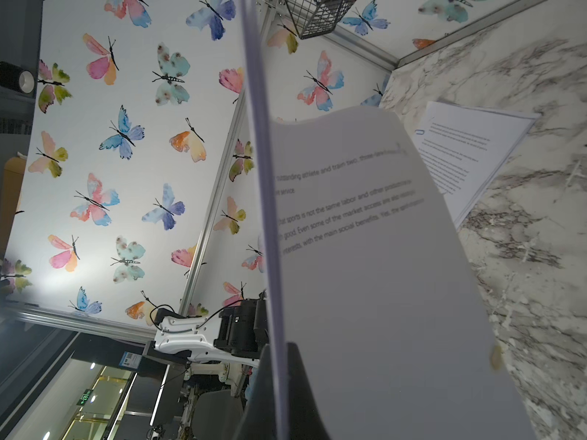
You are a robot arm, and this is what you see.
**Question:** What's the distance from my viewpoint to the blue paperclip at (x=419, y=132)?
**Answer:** Around 55.8cm.

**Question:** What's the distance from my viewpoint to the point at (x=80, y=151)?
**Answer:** Around 67.8cm.

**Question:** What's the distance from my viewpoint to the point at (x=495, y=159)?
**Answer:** Around 39.3cm.

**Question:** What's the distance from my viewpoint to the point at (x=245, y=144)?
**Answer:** Around 77.1cm.

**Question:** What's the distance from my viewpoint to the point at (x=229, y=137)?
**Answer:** Around 71.7cm.

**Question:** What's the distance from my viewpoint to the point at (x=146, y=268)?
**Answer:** Around 78.4cm.

